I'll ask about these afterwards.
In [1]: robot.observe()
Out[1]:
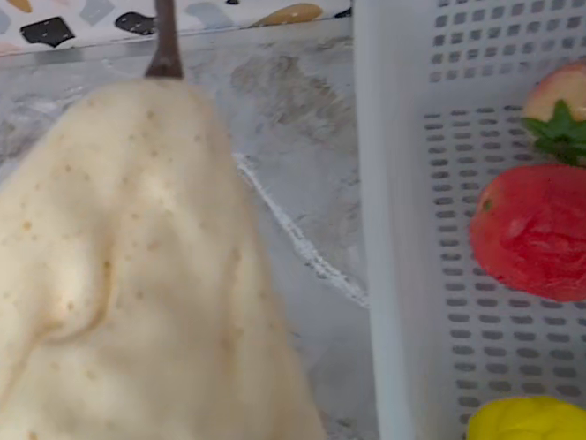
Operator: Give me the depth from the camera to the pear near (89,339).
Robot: approximately 6.3 cm
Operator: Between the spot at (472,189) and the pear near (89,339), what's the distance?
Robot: approximately 41.8 cm
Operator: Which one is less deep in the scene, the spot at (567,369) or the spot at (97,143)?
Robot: the spot at (97,143)
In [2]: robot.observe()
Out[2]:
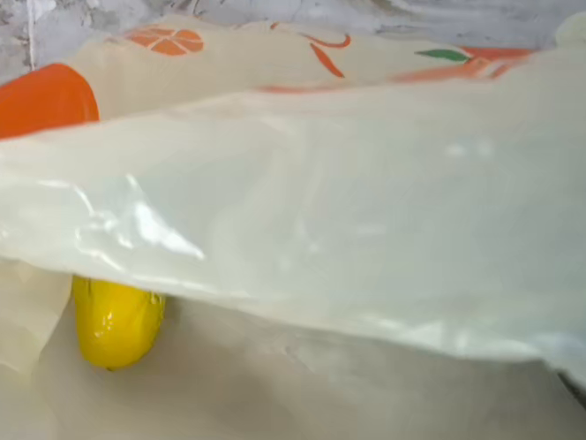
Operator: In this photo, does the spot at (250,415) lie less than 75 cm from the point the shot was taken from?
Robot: yes
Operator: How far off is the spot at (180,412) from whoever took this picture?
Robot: approximately 30.8 cm
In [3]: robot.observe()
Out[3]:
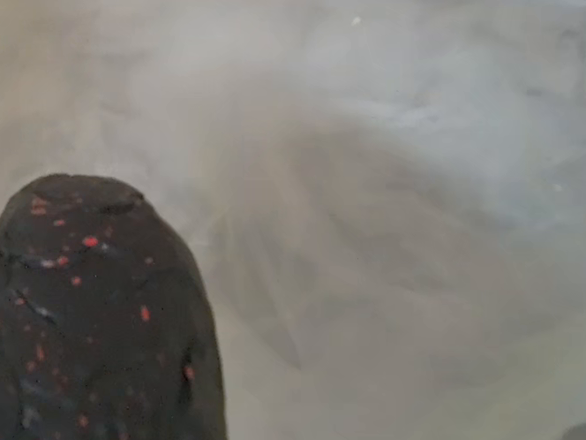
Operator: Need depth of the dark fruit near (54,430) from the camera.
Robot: approximately 6.8 cm
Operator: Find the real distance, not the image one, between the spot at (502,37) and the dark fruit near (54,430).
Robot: approximately 18.7 cm
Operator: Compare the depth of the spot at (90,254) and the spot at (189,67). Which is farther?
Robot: the spot at (189,67)
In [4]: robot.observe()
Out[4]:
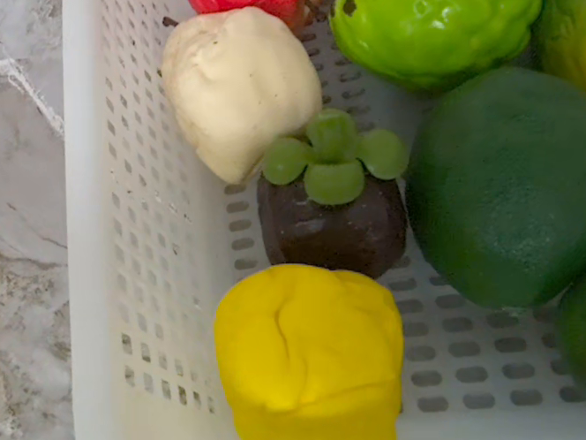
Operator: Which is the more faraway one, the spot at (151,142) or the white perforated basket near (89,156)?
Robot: the spot at (151,142)
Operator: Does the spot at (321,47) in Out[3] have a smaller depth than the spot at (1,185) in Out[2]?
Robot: no
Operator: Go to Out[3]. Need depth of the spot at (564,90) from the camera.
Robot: approximately 21.2 cm
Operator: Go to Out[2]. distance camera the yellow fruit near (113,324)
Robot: approximately 28.8 cm
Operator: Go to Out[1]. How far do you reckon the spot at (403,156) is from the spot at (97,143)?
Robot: approximately 36.1 cm
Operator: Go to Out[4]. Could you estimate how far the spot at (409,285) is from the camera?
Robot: approximately 29.1 cm
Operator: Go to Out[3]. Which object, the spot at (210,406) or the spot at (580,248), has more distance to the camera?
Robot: the spot at (580,248)
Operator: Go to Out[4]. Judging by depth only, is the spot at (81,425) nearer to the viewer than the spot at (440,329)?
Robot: yes
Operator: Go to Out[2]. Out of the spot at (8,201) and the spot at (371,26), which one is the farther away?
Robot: the spot at (371,26)
